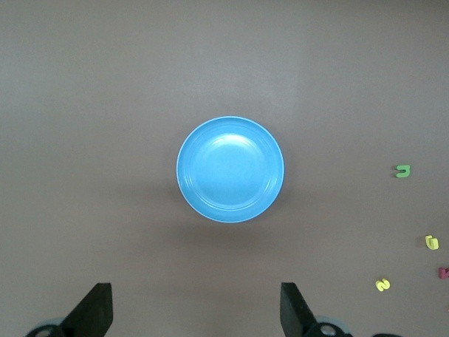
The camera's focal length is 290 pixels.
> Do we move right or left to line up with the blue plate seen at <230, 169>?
In the photo, the blue plate seen at <230, 169> is found to the right of the gripper.
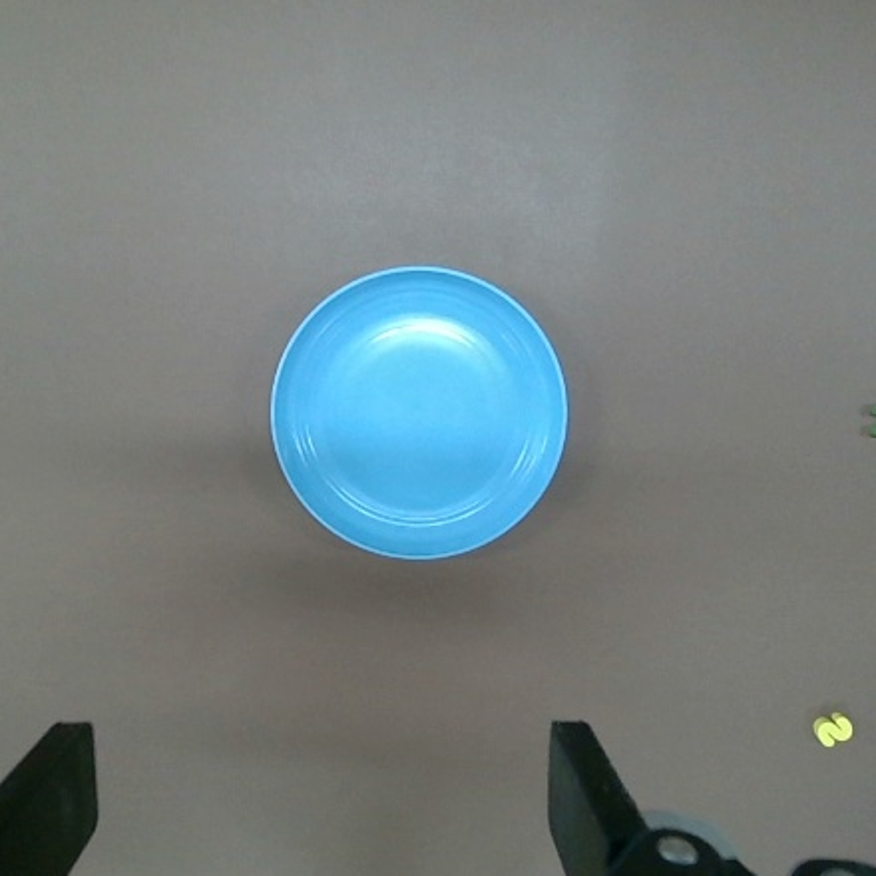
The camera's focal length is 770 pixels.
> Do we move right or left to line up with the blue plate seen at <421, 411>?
In the photo, the blue plate seen at <421, 411> is found to the right of the gripper.
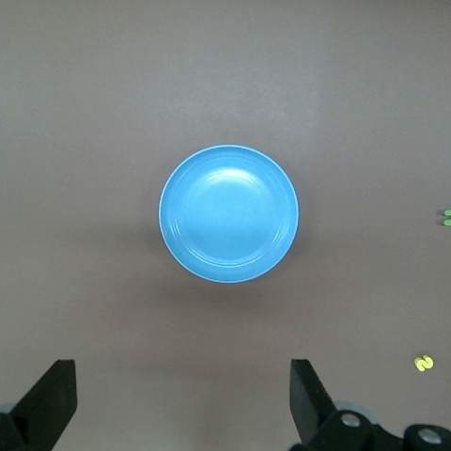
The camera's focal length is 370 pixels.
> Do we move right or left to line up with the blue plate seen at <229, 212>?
In the photo, the blue plate seen at <229, 212> is found to the right of the gripper.
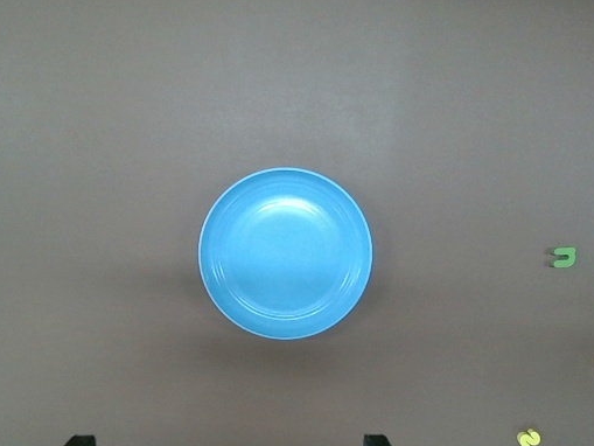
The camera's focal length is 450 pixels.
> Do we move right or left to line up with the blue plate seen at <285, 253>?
In the photo, the blue plate seen at <285, 253> is found to the right of the gripper.
